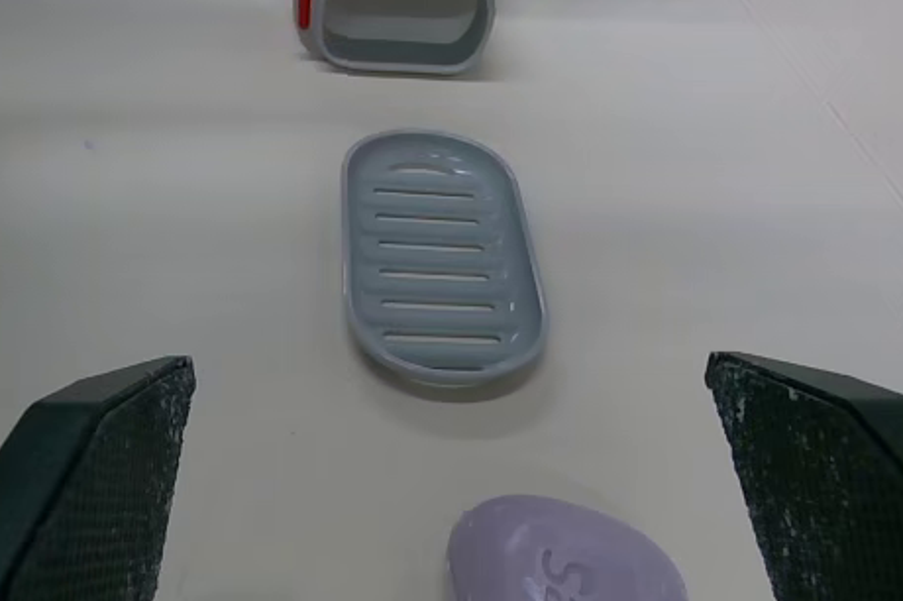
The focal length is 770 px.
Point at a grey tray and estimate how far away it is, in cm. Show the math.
Pixel: (442, 277)
Edge pixels: (346, 259), (534, 259)
Size in the image = 534 - 346 = 188 px
Actual size: about 5.4 cm
Depth = focal length * actual size / size in the image = 770 * 5.4 / 188 = 22.1 cm
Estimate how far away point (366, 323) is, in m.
0.20
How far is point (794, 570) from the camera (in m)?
0.08
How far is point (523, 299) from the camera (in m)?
0.21
